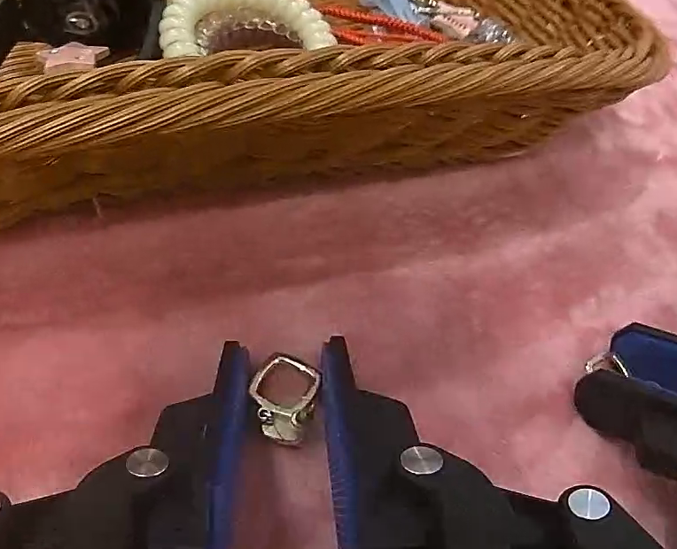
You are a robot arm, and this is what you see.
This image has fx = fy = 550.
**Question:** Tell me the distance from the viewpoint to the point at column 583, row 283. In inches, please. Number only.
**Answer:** 6.5

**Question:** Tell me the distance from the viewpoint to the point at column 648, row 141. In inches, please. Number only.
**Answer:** 8.8

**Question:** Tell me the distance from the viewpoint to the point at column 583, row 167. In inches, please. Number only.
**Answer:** 7.9

